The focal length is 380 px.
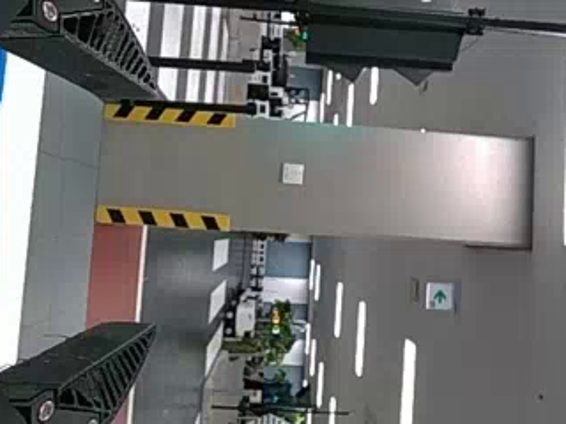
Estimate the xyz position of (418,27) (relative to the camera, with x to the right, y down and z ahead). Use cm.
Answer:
(61.1, -83.6, 168.9)

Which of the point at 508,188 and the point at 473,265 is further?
the point at 473,265

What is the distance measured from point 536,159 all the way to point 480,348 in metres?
1.475

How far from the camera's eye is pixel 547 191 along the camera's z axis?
2.201 meters

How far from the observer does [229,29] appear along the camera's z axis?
6.616 m

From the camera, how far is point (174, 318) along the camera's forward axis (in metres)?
4.444

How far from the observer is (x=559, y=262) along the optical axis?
2.069 meters

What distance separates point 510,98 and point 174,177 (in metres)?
2.373

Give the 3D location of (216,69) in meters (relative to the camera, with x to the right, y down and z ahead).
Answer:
(-0.407, -0.879, 2.370)

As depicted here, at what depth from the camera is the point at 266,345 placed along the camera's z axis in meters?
8.986

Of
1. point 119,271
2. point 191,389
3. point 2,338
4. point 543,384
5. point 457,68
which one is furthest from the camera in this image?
point 191,389

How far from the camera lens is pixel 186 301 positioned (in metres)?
5.031

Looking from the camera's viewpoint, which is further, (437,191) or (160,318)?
(160,318)

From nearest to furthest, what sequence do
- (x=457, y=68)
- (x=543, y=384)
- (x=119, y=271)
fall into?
(x=543, y=384), (x=119, y=271), (x=457, y=68)

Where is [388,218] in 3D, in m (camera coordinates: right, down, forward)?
(0.644, 0.038, 2.317)

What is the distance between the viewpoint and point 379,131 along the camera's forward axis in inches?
92.96

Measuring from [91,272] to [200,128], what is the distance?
1157 millimetres

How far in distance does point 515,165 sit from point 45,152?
2.627 meters

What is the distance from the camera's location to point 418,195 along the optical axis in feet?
7.641

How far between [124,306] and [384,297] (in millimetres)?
3603

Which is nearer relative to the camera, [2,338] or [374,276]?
[2,338]

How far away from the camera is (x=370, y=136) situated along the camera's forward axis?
2354 mm

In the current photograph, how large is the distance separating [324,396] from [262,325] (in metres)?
2.172
